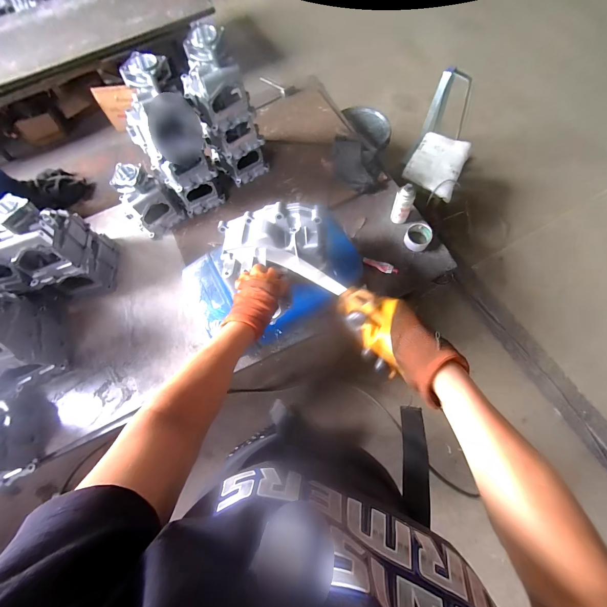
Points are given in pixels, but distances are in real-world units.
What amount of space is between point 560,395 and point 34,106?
327.9 centimetres

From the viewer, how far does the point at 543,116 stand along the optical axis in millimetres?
1604

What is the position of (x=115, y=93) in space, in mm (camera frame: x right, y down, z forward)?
(-1140, -1274, 1759)

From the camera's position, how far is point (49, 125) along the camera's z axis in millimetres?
1855

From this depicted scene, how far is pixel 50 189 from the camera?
1.096 m

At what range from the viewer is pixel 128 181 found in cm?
94.6

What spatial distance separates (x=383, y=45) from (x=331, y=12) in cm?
43.1

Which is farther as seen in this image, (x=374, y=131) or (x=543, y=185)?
(x=543, y=185)

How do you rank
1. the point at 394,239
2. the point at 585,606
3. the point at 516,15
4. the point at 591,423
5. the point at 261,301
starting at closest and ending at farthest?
the point at 585,606 → the point at 261,301 → the point at 394,239 → the point at 591,423 → the point at 516,15

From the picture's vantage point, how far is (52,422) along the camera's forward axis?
2.729 feet

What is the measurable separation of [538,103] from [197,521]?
2.355 metres

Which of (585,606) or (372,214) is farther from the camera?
(372,214)

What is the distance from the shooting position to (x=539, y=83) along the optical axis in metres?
1.604

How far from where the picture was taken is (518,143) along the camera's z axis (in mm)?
1672

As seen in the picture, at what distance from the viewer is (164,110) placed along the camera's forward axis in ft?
2.645

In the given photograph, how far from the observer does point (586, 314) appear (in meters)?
1.498

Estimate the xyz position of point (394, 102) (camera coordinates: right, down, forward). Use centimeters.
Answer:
(60.1, -133.3, 191.5)

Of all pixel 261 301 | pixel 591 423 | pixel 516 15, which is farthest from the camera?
pixel 516 15

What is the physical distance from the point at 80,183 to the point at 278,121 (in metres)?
0.844

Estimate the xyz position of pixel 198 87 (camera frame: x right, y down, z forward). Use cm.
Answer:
(-31.3, -64.1, 86.0)

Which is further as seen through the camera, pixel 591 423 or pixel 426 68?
pixel 426 68

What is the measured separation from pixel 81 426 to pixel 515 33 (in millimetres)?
2693

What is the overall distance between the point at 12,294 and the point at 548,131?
2.483 m
